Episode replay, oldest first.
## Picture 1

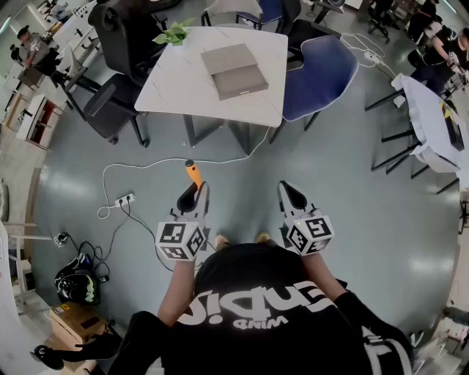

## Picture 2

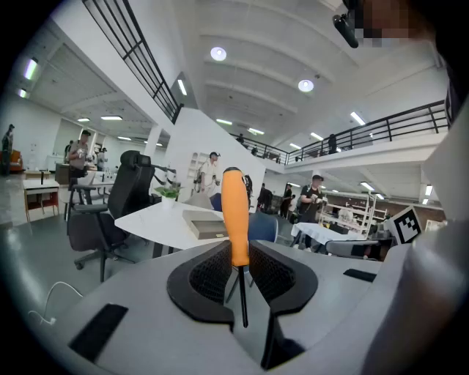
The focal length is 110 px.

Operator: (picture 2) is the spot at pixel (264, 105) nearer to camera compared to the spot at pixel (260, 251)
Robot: No
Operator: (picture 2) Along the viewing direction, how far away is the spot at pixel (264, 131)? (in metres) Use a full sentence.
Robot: Looking through the camera, the spot at pixel (264, 131) is about 7.33 m away.
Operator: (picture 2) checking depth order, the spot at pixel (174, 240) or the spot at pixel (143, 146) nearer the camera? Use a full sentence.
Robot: Comparing the spot at pixel (174, 240) and the spot at pixel (143, 146), the smaller distance from the camera belongs to the spot at pixel (174, 240).
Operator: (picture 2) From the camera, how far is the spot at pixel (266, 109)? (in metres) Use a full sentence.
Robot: The spot at pixel (266, 109) appears at a camera distance of 5.48 m.
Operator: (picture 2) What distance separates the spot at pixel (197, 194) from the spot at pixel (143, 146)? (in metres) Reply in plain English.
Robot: Straight-line distance, the spot at pixel (197, 194) to the spot at pixel (143, 146): 5.37 m.
